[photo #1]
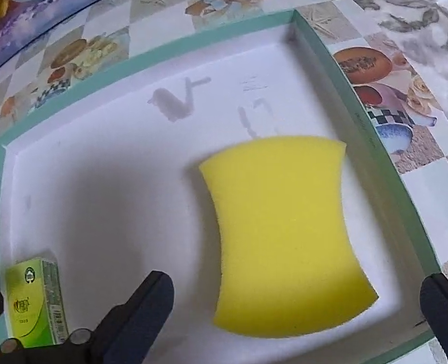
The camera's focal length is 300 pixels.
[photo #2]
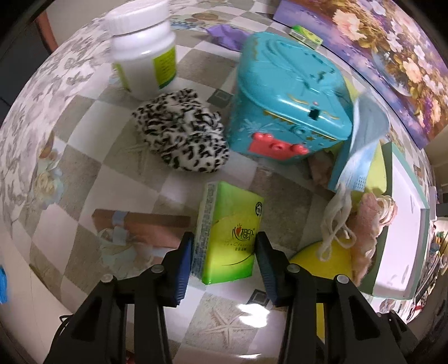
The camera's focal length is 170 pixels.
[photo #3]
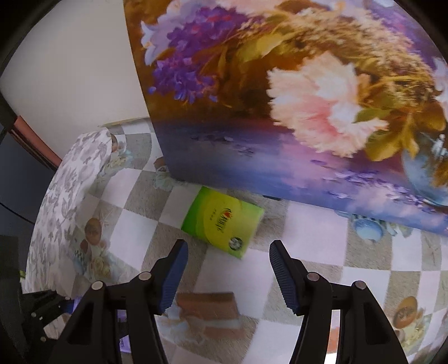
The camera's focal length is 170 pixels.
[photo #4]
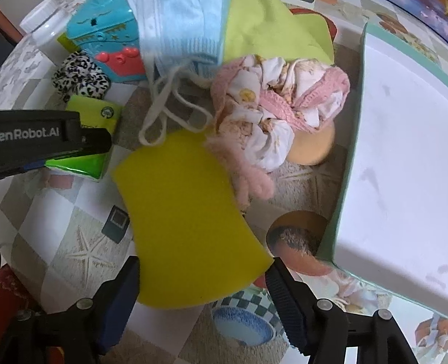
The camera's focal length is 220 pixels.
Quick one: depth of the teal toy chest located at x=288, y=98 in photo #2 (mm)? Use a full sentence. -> The image puts the teal toy chest located at x=288, y=98 in photo #2 at a depth of 71 mm.
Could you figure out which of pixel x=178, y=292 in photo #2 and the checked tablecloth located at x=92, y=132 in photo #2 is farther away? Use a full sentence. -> In terms of distance to the camera, between pixel x=178, y=292 in photo #2 and the checked tablecloth located at x=92, y=132 in photo #2 the larger belongs to the checked tablecloth located at x=92, y=132 in photo #2.
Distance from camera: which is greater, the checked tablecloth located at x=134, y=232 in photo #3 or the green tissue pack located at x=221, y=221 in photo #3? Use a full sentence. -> Between the checked tablecloth located at x=134, y=232 in photo #3 and the green tissue pack located at x=221, y=221 in photo #3, the more distant from the lens is the checked tablecloth.
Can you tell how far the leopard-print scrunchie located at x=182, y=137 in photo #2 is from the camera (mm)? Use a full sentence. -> Looking through the camera, the leopard-print scrunchie located at x=182, y=137 in photo #2 is about 116 mm away.
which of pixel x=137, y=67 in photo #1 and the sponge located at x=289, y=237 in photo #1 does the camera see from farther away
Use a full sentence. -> Between pixel x=137, y=67 in photo #1 and the sponge located at x=289, y=237 in photo #1, the object deeper in the scene is pixel x=137, y=67 in photo #1.
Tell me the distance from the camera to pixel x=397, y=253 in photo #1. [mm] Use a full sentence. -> From the lens, pixel x=397, y=253 in photo #1 is about 141 mm away.
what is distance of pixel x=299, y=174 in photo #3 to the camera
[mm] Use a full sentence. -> Pixel x=299, y=174 in photo #3 has a depth from the camera of 138 mm.
